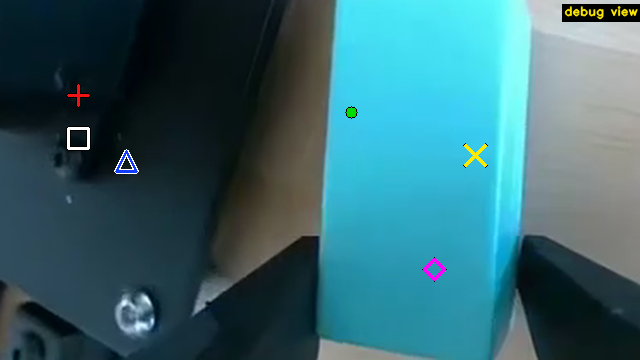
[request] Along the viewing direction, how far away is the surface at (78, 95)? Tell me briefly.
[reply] About 0.107 m.
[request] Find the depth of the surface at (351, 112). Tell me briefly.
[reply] It's roughly 0.094 m from the lens.
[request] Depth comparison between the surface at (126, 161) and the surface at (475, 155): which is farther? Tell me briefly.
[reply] I think the surface at (126, 161).
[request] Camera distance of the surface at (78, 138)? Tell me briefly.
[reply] Its depth is about 0.120 m.
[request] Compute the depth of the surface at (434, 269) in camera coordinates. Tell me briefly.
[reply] Somewhere near 0.088 m.
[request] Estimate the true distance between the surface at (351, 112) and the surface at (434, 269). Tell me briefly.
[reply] That's roughly 0.029 m.
